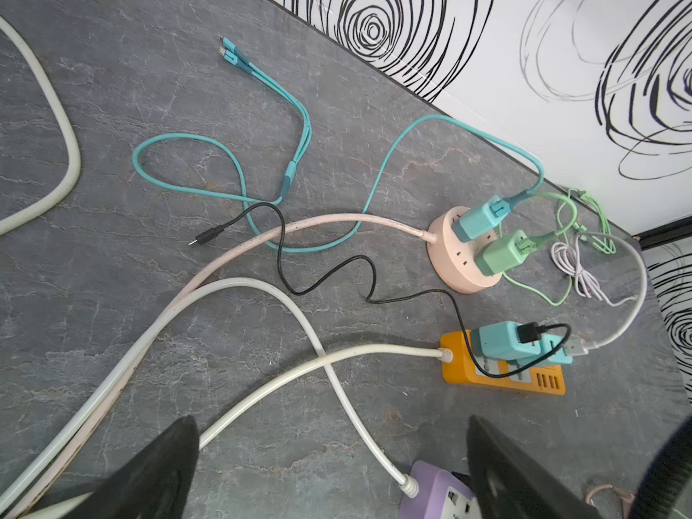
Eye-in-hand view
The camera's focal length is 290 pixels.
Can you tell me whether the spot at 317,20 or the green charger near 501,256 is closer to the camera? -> It's the green charger near 501,256.
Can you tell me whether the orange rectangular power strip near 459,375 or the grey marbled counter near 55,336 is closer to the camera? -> It's the grey marbled counter.
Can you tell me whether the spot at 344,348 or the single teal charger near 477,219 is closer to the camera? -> It's the spot at 344,348.
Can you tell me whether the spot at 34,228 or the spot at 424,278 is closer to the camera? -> It's the spot at 34,228.
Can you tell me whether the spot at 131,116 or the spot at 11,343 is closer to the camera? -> It's the spot at 11,343.
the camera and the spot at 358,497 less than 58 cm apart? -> Yes
